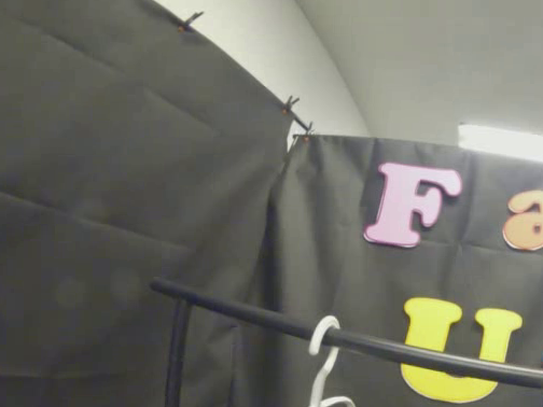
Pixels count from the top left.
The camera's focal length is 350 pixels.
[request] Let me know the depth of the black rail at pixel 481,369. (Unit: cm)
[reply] Around 21.0 centimeters.
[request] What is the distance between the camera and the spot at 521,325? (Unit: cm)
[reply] Around 68.7 centimeters.
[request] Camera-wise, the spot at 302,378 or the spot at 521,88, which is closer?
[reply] The spot at 302,378.
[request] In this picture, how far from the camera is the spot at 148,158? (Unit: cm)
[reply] Around 90.4 centimeters.
